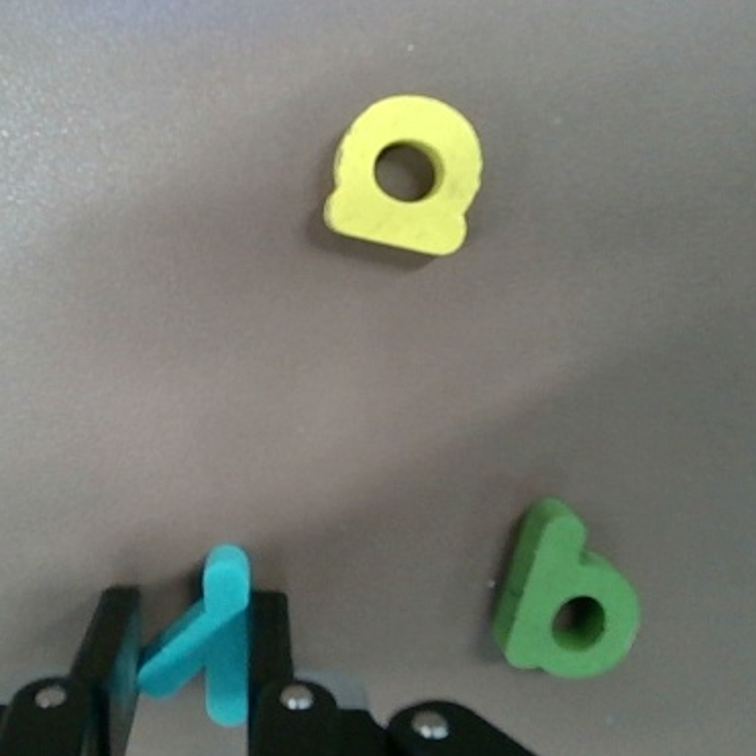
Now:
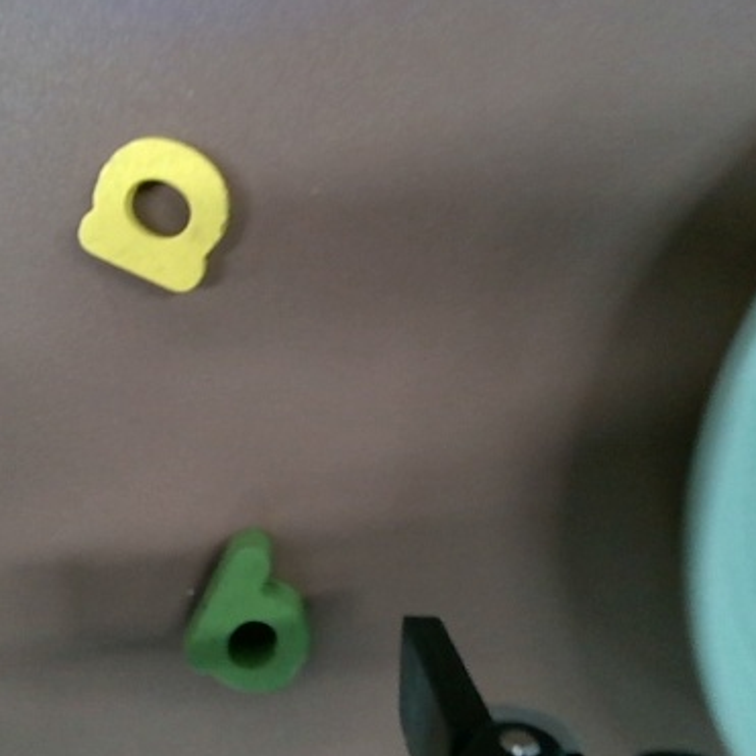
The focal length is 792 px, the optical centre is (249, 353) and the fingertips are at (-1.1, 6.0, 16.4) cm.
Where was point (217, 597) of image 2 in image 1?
[532, 578]
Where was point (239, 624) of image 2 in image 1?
[561, 603]
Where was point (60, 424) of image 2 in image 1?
[324, 430]
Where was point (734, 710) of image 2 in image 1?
out of view
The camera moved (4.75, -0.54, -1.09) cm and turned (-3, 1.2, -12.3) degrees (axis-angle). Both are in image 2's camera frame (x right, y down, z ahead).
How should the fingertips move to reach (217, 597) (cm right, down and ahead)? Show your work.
Match in image 1: (532, 578)
Lens distortion: small
Without the rotation = (532, 578) rotated by (3, -1.2, 12.3) degrees = (461, 585)
Disparity in x = 461 - 217 = 244 px
Pixels from centre = 461 - 249 = 212 px
Depth = (focal length × move right - pixels from centre × move ahead) / disparity = (792 × 4.75 - 212 × (-1.09)) / 244 = (3762 - (-231.08)) / 244 = 3993.08 / 244 = 16.4 cm
Right of the camera = (x - centre x) × depth / focal length = (217 - 249) × 16.4 / 792 = -0.7 cm
Down from the camera = (y - centre y) × depth / focal length = (597 - 353) × 16.4 / 792 = 5.1 cm
From the fingertips = (right, down, depth) - fingertips = (-0.7, 5.1, 16.4) - (-1.1, 6.0, 16.4) = (0.4, -0.9, 0.0) cm
Is that point where the fingertips would close? yes
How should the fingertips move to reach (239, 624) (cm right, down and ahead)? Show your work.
Match in image 1: (561, 603)
Lens distortion: small
Without the rotation = (561, 603) rotated by (3, -1.2, 12.3) degrees = (483, 614)
Disparity in x = 483 - 239 = 244 px
Pixels from centre = 483 - 249 = 234 px
Depth = (focal length × move right - pixels from centre × move ahead) / disparity = (792 × 4.75 - 234 × (-1.09)) / 244 = (3762 - (-255.06)) / 244 = 4017.06 / 244 = 16.5 cm
Right of the camera = (x - centre x) × depth / focal length = (239 - 249) × 16.5 / 792 = -0.2 cm
Down from the camera = (y - centre y) × depth / focal length = (624 - 353) × 16.5 / 792 = 5.6 cm
From the fingertips = (right, down, depth) - fingertips = (-0.2, 5.6, 16.5) - (-1.1, 6.0, 16.4) = (0.9, -0.4, 0.1) cm
Is that point where the fingertips would close? yes
